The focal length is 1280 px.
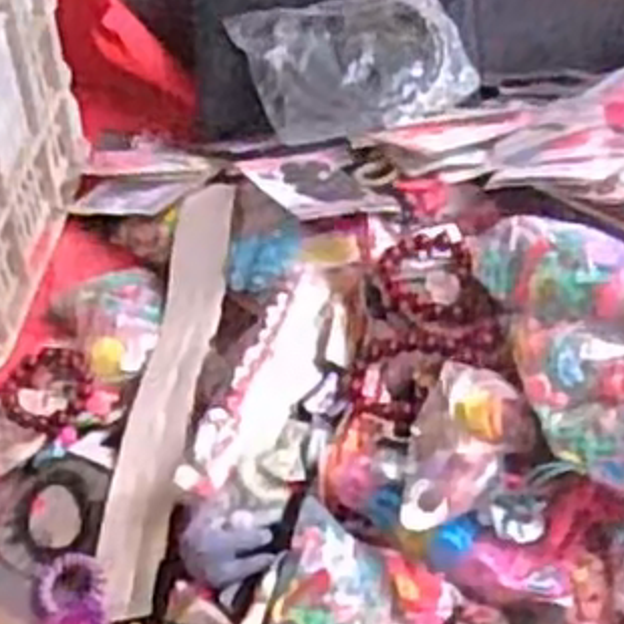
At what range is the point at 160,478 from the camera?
3.221 feet

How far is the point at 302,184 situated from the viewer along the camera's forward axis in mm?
1085

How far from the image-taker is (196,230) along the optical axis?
1.119m

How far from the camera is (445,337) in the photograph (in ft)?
3.095

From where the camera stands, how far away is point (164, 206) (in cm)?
121.7

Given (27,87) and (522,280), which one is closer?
(522,280)

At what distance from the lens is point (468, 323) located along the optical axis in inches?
37.32

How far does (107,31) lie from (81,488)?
1.596 ft

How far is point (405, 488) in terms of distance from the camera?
33.95 inches

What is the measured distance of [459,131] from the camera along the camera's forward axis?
1.124m

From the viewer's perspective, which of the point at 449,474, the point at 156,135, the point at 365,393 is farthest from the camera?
the point at 156,135

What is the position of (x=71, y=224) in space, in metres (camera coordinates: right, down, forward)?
(-0.229, -0.084, 1.242)

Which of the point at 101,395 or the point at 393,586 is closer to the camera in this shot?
the point at 393,586

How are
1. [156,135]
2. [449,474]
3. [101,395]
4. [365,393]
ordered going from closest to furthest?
[449,474]
[365,393]
[101,395]
[156,135]

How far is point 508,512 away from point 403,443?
87 millimetres

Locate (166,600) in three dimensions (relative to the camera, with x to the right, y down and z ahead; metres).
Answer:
(-0.102, 0.204, 0.911)

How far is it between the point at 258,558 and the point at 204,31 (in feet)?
1.908

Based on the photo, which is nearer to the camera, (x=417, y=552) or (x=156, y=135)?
(x=417, y=552)

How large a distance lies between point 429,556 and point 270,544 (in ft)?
0.366

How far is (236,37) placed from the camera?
124.1 centimetres

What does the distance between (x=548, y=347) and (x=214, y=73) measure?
20.78 inches

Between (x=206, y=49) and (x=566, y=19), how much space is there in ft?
1.204

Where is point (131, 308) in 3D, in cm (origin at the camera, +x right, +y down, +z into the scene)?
(-15.2, -0.2, 109.9)
